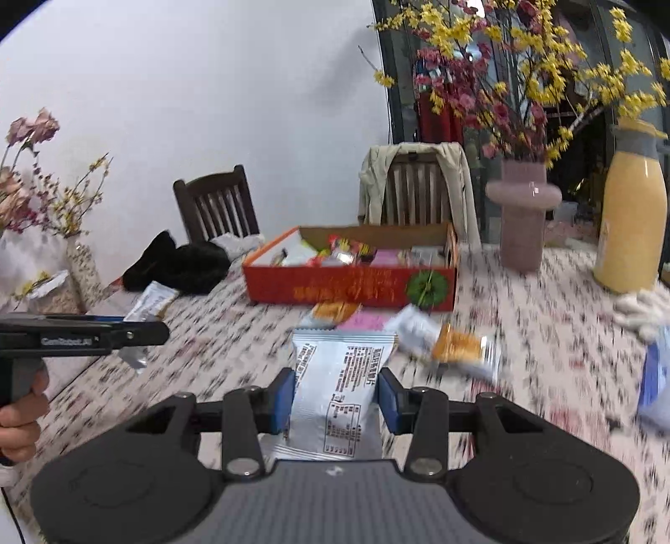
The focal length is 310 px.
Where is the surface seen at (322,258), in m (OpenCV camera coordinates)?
(-0.024, -0.075, 0.535)

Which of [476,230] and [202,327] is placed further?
[476,230]

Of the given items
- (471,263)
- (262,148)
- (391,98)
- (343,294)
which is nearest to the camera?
(343,294)

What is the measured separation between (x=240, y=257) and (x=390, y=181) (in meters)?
0.89

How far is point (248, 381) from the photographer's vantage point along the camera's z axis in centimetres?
33.3

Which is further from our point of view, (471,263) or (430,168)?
(430,168)

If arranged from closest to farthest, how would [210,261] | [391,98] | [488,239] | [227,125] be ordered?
[210,261], [227,125], [391,98], [488,239]

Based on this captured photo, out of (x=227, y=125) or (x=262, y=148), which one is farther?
(x=262, y=148)

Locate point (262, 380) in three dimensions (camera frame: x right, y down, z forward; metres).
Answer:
(-0.083, 0.088, 0.334)

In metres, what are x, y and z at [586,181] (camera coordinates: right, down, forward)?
(2.932, -1.406, 2.552)

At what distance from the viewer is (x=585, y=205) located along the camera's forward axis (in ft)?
8.57

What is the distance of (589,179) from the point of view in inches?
98.98

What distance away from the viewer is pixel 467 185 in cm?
119.5

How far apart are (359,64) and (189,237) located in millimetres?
1514

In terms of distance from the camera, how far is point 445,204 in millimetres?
1268

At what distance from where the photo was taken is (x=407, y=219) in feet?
4.51

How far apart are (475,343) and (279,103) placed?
180.3 centimetres

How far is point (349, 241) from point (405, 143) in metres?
0.89

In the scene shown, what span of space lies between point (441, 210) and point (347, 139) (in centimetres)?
87.6

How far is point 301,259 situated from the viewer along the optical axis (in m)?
0.60

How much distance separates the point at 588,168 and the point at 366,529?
4161 mm

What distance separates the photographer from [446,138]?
4.008 feet

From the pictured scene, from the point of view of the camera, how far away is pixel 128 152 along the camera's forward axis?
2.379ft
